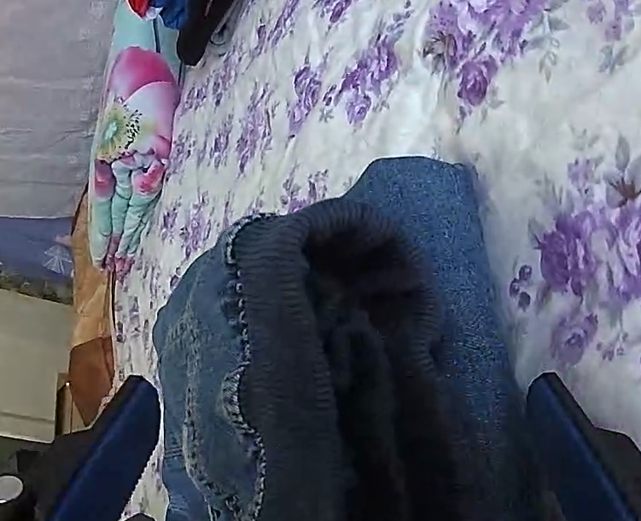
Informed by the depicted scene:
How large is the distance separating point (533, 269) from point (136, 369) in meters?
0.681

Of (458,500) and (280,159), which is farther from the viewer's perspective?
(280,159)

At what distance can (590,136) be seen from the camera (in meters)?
0.116

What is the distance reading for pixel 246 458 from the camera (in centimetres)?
10.5

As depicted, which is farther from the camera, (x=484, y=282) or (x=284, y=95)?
(x=284, y=95)

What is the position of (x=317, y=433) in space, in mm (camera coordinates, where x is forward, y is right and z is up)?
(105, -1, -36)

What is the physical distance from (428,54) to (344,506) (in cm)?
16.4

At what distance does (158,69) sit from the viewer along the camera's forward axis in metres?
0.713

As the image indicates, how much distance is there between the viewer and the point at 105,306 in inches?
40.42

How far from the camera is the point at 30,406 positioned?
5.808ft

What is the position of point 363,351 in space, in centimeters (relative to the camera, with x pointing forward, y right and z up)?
(11.8, 1.0, -2.1)

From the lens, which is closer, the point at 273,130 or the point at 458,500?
the point at 458,500

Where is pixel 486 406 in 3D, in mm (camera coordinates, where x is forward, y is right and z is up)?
(117, 39, -35)

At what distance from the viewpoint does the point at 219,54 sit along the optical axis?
58.5 cm

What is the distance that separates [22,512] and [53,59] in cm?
113.7

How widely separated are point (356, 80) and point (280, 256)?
0.153 m

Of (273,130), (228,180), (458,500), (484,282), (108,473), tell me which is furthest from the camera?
(228,180)

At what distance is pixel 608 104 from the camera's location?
111 mm

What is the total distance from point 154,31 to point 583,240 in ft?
2.576

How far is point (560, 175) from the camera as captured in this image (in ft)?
0.410

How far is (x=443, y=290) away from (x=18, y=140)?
1.315 m

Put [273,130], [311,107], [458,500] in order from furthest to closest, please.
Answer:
[273,130] > [311,107] > [458,500]

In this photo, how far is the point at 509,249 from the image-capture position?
0.462 feet
